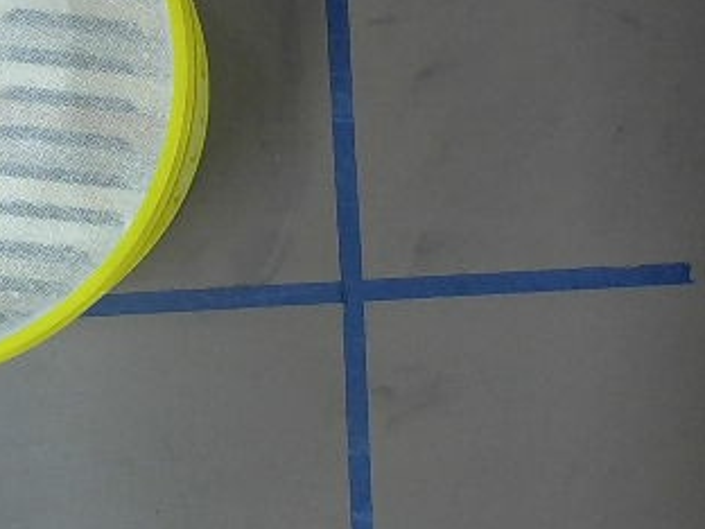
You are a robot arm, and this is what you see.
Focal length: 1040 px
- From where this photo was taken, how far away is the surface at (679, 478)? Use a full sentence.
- Along the camera's viewing axis, the surface at (679, 478) is 497 millimeters out.
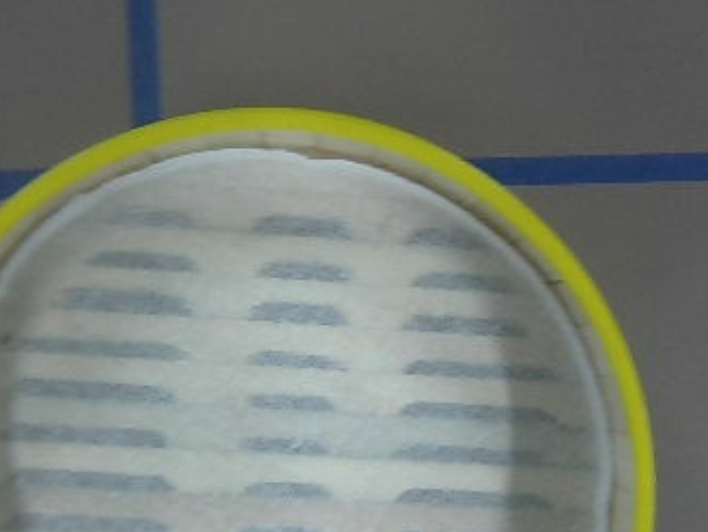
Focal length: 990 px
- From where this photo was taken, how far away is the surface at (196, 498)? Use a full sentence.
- Along the camera's viewing axis, the surface at (196, 498) is 312 millimeters out.
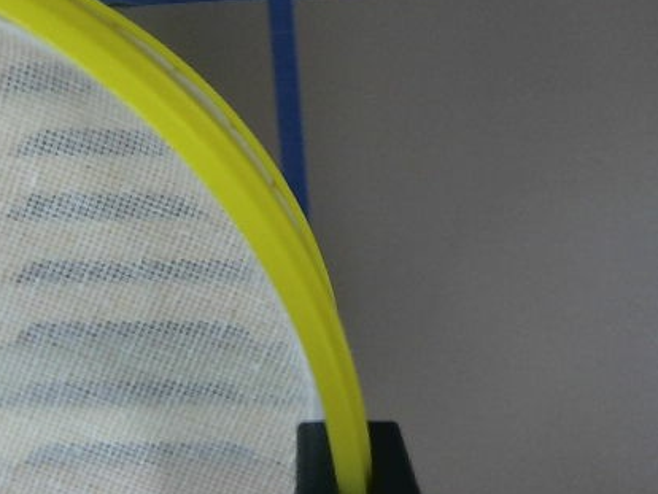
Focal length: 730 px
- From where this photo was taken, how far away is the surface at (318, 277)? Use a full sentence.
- Along the camera's viewing axis, the surface at (318, 277) is 138 millimeters out.
